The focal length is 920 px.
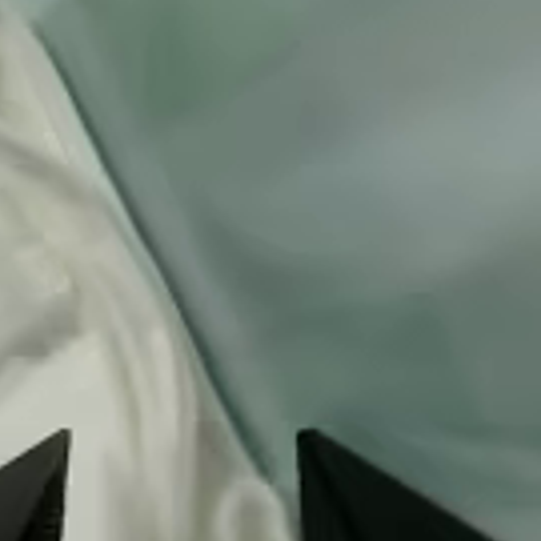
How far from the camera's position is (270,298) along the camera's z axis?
0.575 feet

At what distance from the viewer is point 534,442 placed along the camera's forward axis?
0.507 ft

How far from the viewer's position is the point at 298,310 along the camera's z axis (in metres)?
0.172

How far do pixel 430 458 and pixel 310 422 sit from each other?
0.081 feet

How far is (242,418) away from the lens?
19.0 cm

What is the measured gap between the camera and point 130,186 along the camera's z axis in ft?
0.608

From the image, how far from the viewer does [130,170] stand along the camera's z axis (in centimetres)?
18.3

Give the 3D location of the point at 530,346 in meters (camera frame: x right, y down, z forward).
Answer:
(0.041, 0.012, 0.149)

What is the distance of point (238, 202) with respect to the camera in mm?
171

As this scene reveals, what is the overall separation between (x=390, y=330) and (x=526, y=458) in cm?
3.0

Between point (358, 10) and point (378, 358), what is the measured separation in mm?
60

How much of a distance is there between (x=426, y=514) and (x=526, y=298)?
38 millimetres

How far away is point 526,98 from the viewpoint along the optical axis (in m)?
0.136

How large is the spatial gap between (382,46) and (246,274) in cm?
5.2

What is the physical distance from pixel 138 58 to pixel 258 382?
0.068 meters

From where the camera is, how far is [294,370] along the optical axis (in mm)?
178

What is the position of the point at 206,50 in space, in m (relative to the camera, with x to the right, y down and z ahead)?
(-0.011, -0.039, 0.163)

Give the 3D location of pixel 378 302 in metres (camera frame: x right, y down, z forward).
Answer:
(0.019, 0.006, 0.162)
